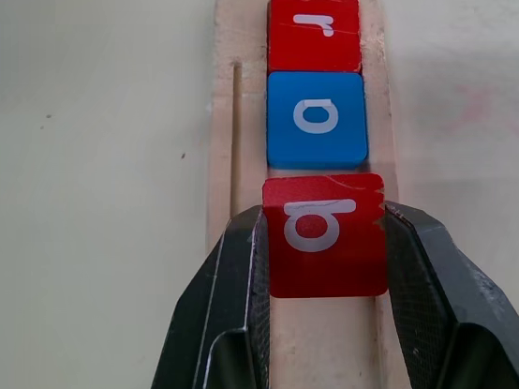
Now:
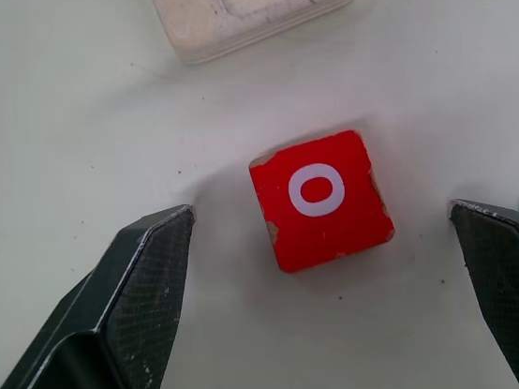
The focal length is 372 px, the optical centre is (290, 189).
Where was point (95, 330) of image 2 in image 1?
on the gripper
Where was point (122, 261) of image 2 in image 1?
on the gripper
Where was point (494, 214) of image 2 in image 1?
on the gripper
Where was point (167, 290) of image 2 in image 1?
on the gripper
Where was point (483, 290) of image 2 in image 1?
on the gripper
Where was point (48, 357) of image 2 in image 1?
on the gripper
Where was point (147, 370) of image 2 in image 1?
on the gripper
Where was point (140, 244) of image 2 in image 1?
on the gripper
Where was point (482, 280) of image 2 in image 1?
on the gripper
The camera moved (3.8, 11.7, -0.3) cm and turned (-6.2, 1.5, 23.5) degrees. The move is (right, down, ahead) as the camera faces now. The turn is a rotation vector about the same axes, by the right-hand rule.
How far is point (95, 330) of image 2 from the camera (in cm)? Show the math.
Same point in image 1: it moves with the camera, so can't triangulate
Depth ≈ 5.5 cm
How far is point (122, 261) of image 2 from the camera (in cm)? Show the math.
Same point in image 1: it moves with the camera, so can't triangulate
Depth ≈ 6.7 cm
